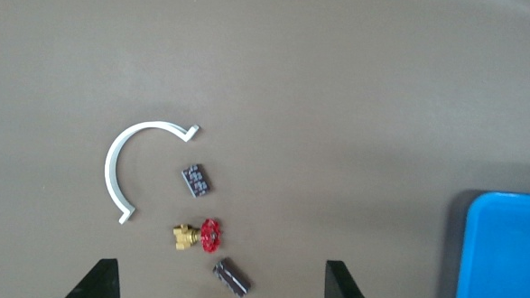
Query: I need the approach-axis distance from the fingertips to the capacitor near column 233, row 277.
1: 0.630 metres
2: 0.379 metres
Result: 2
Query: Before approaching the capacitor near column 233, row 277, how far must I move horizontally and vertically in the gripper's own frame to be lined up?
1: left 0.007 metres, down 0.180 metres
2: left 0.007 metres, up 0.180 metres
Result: 1
